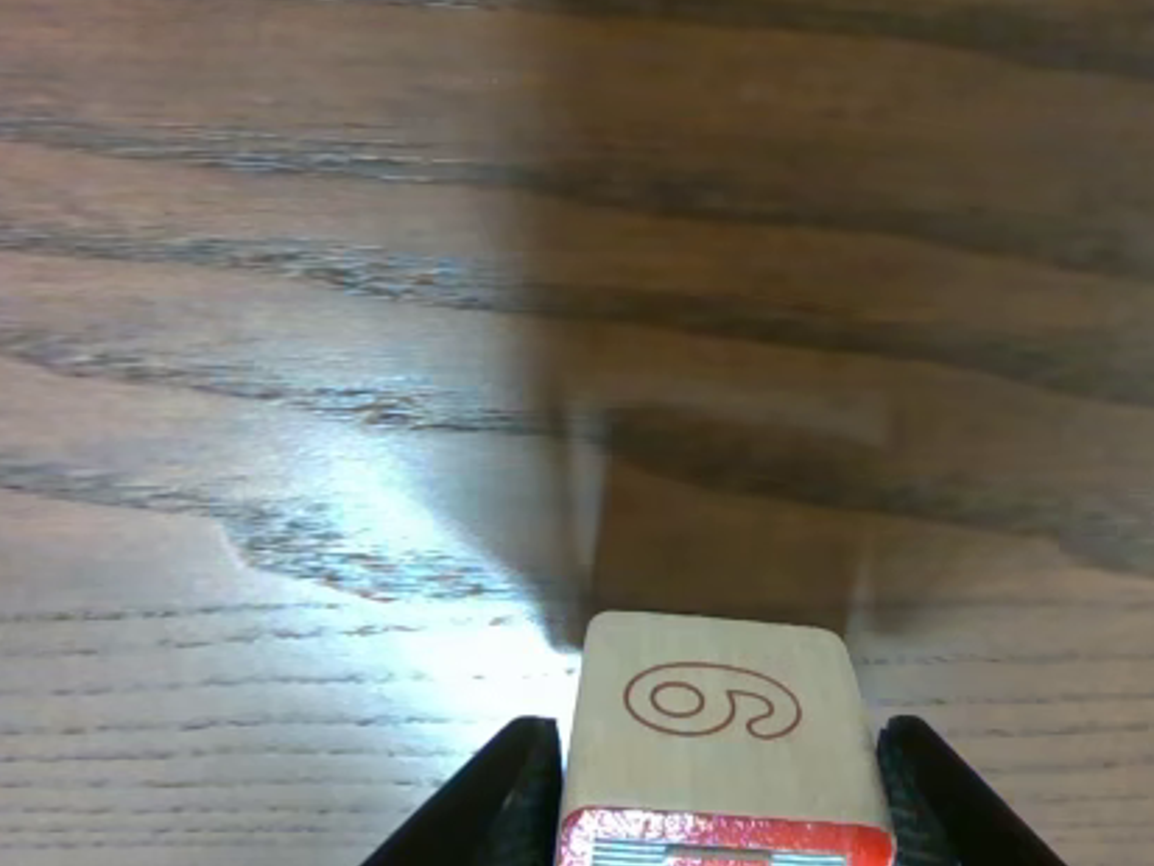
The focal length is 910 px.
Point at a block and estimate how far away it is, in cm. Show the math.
Pixel: (722, 814)
Edge pixels: (568, 778), (878, 778)
Size in pixels = 878 − 568 = 310 px
Actual size ≈ 2.8 cm
Depth = focal length × actual size ÷ size in pixels = 910 × 2.8 ÷ 310 = 8.2 cm
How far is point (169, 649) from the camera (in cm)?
10.4
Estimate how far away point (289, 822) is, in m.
0.115
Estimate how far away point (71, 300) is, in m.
0.088
